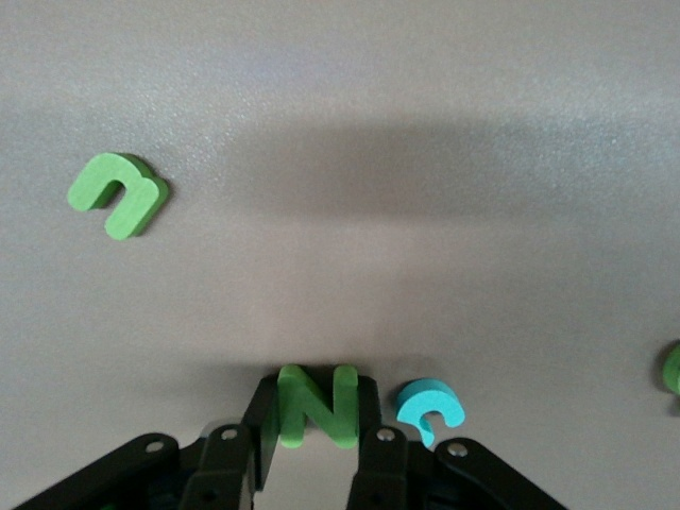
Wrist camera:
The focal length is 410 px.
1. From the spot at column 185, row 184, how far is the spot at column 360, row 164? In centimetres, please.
6 centimetres
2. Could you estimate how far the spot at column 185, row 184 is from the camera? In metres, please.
0.14 metres
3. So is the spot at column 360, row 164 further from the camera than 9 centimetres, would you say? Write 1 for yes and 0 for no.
1
